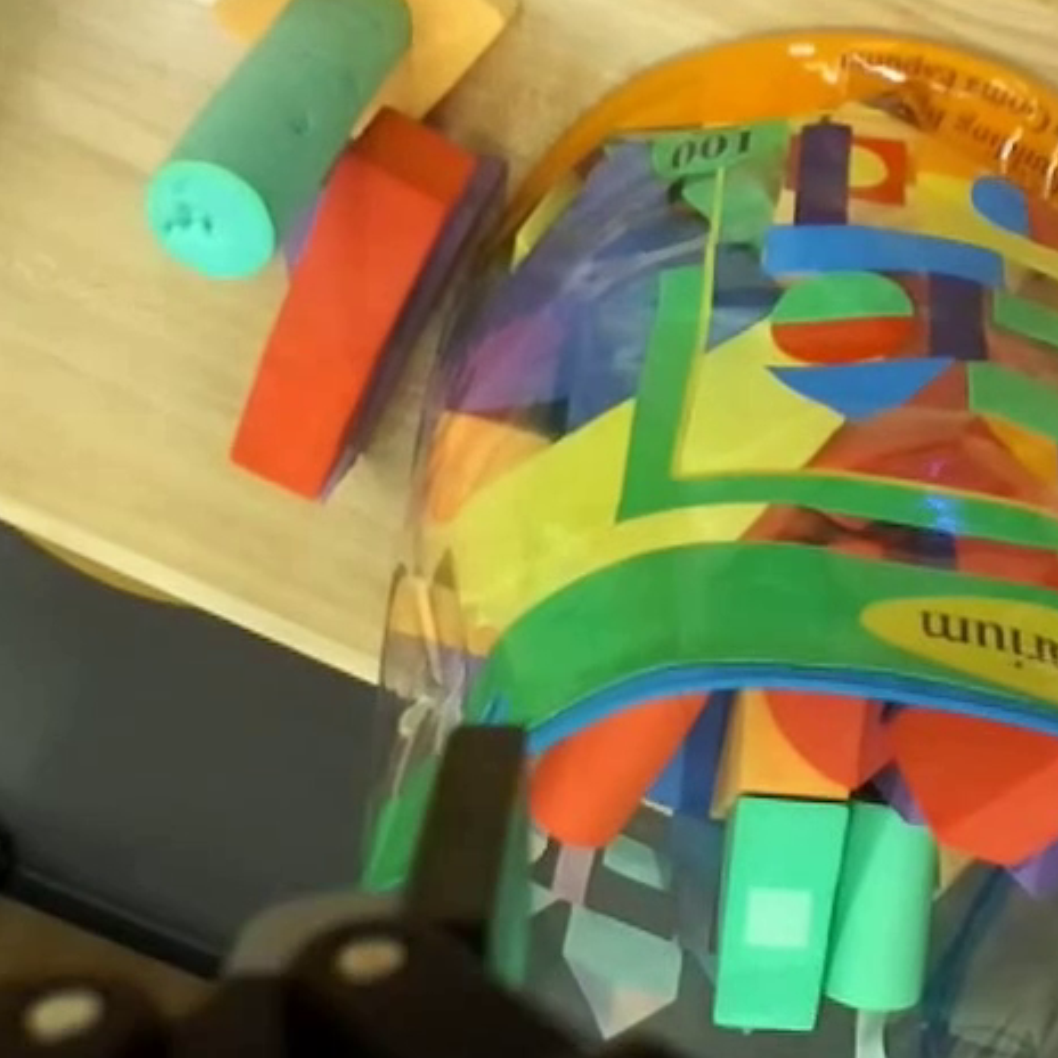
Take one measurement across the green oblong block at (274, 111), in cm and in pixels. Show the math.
Physical size ≈ 3.6 cm
Endpoints: (229, 79), (336, 157)
Size in pixels = √((336 − 229)² + (157 − 79)²) = 132 px
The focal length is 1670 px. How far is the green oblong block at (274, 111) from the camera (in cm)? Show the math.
Distance = focal length × physical size / size in pixels = 1670 × 3.6 / 132 = 45.5 cm
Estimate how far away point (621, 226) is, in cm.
50.1
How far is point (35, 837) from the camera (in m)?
2.78
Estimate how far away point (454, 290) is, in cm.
59.6
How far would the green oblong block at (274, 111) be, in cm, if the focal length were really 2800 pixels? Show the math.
Distance = focal length × physical size / size in pixels = 2800 × 3.6 / 132 = 76.4 cm
